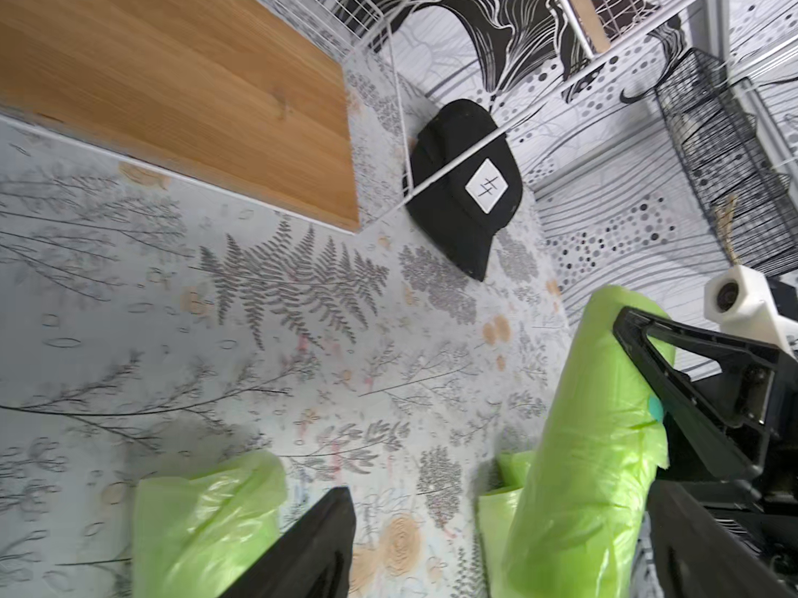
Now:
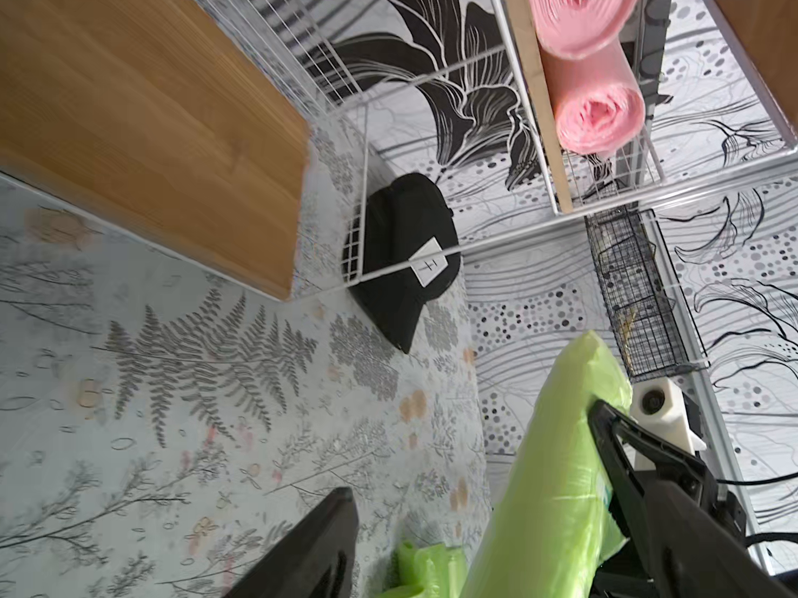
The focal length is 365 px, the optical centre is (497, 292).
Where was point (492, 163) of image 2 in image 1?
[542, 74]
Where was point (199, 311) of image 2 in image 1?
[274, 240]
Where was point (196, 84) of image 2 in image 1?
[233, 39]
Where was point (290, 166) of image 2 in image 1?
[333, 108]
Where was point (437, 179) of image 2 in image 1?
[489, 109]
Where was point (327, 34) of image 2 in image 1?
out of view
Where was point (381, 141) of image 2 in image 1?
[425, 81]
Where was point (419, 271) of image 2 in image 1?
[479, 197]
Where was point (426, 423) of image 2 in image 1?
[513, 348]
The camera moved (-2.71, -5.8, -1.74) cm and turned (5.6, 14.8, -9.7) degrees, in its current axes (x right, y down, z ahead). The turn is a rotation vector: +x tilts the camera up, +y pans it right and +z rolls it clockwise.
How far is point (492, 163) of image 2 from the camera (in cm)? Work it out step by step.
Match in image 1: (542, 74)
Lens distortion: small, but non-square pixels can throw off triangulation
Depth ≈ 66.1 cm
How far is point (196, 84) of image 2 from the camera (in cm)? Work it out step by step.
Match in image 1: (233, 39)
Lens distortion: small, but non-square pixels can throw off triangulation
Depth ≈ 26.6 cm
